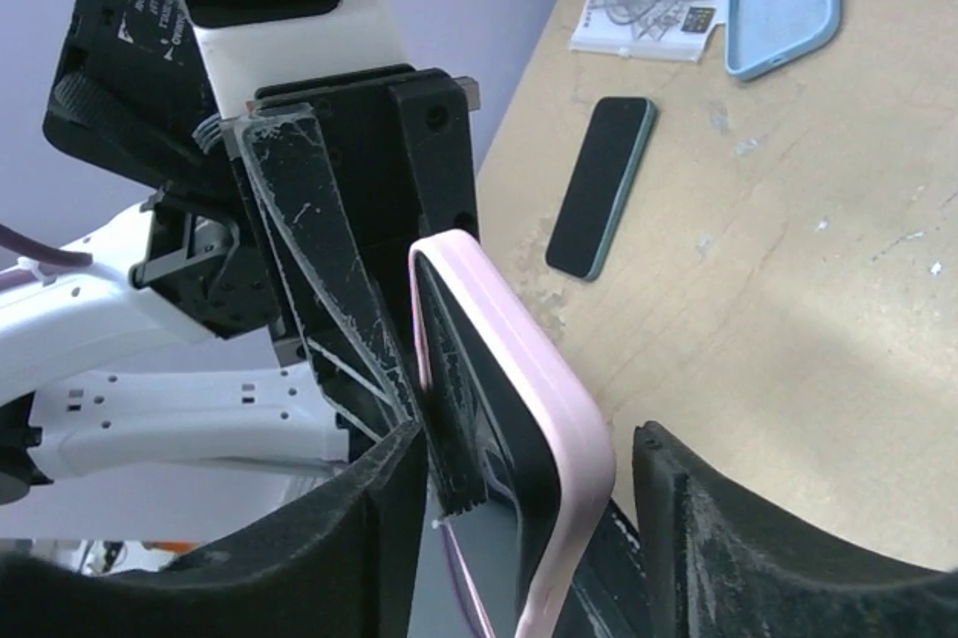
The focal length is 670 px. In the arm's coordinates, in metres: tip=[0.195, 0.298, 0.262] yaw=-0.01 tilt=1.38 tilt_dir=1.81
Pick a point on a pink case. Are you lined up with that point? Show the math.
Pink case: pixel (557, 432)
Where the gripper would land if lowered straight down: (530, 433)
Error right in the picture ≈ 0.026 m
Error up in the picture ≈ -0.007 m
Picture right, in the arm's axes = (cos(yaw), sin(yaw)) = (cos(-0.01), sin(-0.01)) = (1.000, -0.010)
Picture up, in the arm's axes = (-sin(yaw), cos(yaw)) = (0.010, 1.000)
Move = error right × picture right + error up × picture up = 0.026 × (1.000, -0.010) + (-0.007) × (0.010, 1.000) = (0.026, -0.007) m
New position = tip + move = (0.195, 0.298) + (0.026, -0.007) = (0.221, 0.291) m
Length of the move = √(0.026² + (-0.007)²) = 0.027 m
Lined up (within 0.02 m)? 0.027 ≥ 0.02, so no
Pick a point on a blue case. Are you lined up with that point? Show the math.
Blue case: pixel (782, 19)
Where the gripper would land if lowered straight down: (530, 433)
Error right in the picture ≈ -0.039 m, after correcting for the viewing angle (in raw pixels, the point is right of the landing spot)
Error up in the picture ≈ 0.317 m
Picture right, in the arm's axes = (cos(yaw), sin(yaw)) = (cos(-0.01), sin(-0.01)) = (1.000, -0.010)
Picture up, in the arm's axes = (-sin(yaw), cos(yaw)) = (0.010, 1.000)
Move = error right × picture right + error up × picture up = -0.039 × (1.000, -0.010) + 0.317 × (0.010, 1.000) = (-0.036, 0.317) m
New position = tip + move = (0.195, 0.298) + (-0.036, 0.317) = (0.159, 0.615) m
Length of the move = √((-0.036)² + 0.317²) = 0.319 m
Lined up (within 0.02 m)? 0.319 ≥ 0.02, so no
